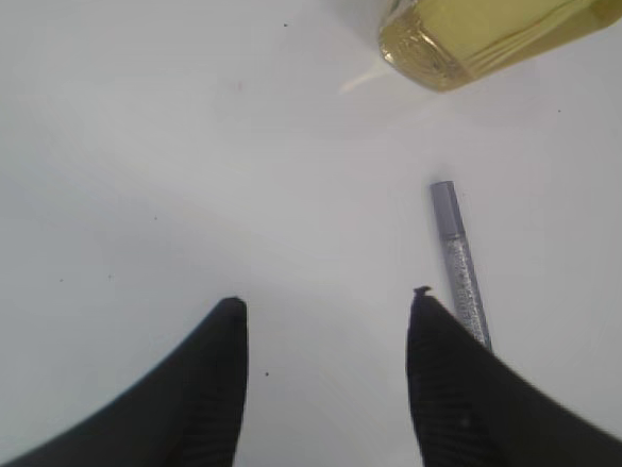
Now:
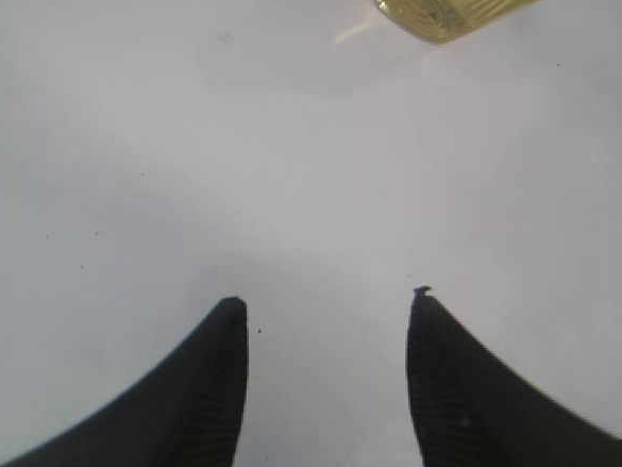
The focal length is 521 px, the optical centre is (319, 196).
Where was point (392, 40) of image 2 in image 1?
[397, 89]
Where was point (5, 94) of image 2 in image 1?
[25, 140]
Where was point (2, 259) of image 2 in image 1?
[14, 301]
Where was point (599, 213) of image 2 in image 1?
[604, 257]
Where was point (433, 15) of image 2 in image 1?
[436, 66]
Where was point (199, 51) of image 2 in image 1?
[211, 100]
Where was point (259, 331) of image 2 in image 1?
[267, 374]
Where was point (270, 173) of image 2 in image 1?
[278, 217]
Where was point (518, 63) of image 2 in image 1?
[519, 110]
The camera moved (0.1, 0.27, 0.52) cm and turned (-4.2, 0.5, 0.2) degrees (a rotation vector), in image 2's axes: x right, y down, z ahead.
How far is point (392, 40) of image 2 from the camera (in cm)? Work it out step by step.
Same point in image 1: (397, 89)
Lens distortion: small
Without the rotation = (397, 89) rotated by (4.2, -0.5, -0.2) degrees = (393, 48)
Parallax in y = 48 - 40 = 8 px, too small to triangulate
Depth: about 28.4 cm
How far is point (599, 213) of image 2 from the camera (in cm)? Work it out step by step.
Same point in image 1: (604, 257)
Lens distortion: small
Without the rotation = (604, 257) rotated by (4.2, -0.5, -0.2) degrees = (597, 217)
Parallax in y = 217 - 213 = 4 px, too small to triangulate
Depth: about 32.4 cm
